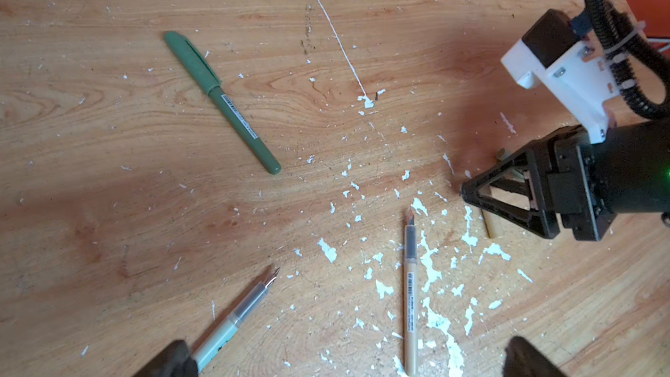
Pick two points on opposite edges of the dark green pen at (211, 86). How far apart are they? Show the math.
Actual size ~ 14.1 cm
Endpoints: (169, 31), (278, 172)
Apparent size = sqrt((278 - 169)**2 + (172 - 31)**2) = 178 px
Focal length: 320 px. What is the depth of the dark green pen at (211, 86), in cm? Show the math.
Depth = focal length * actual size / apparent size = 320 * 14.1 / 178 = 25.3 cm
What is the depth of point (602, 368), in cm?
31.1
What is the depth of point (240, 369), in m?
0.219
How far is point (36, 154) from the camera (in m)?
0.217
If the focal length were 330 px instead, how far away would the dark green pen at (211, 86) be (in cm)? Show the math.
Depth = focal length * actual size / apparent size = 330 * 14.1 / 178 = 26.1 cm
